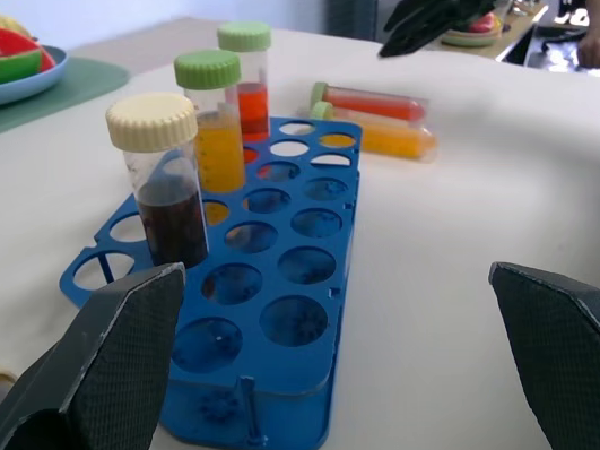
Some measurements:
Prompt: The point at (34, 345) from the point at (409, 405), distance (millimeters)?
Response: 190mm

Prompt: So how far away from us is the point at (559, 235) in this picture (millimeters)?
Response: 308mm

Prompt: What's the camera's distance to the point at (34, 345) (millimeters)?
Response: 227mm

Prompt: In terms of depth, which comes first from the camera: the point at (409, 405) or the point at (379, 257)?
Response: the point at (409, 405)

